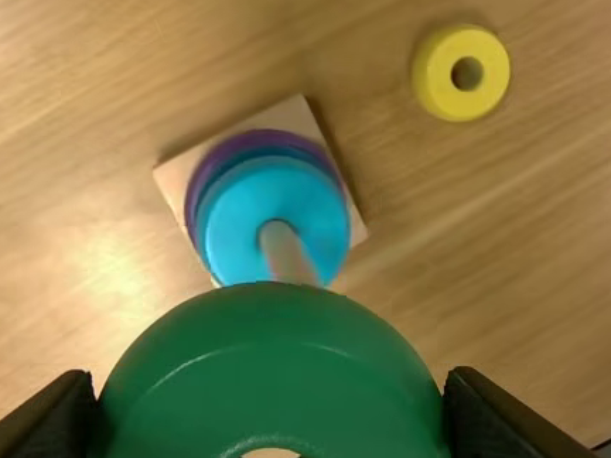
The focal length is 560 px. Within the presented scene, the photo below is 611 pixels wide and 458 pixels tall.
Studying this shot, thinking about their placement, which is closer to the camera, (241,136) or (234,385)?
(234,385)

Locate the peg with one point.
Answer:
[287,250]

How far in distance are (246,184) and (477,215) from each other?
0.514 ft

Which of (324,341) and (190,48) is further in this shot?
(190,48)

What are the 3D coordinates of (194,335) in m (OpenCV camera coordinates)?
(-0.016, 0.015, 0.079)

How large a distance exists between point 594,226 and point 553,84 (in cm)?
8.8

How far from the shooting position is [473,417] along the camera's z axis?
82 mm

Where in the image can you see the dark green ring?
[270, 354]

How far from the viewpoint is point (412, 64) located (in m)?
0.291

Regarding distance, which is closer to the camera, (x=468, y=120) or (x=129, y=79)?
(x=129, y=79)

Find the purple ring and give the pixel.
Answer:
[204,180]

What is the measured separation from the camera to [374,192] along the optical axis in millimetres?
307

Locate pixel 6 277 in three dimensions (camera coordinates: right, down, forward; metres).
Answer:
(-0.162, 0.027, 0.289)

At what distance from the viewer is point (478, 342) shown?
343mm

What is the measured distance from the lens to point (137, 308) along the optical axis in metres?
0.305

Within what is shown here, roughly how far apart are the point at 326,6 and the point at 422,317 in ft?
0.600

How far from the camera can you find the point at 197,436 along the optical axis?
77 mm

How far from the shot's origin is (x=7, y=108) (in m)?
0.265

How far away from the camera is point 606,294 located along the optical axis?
0.347 metres

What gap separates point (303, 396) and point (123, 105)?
9.23 inches
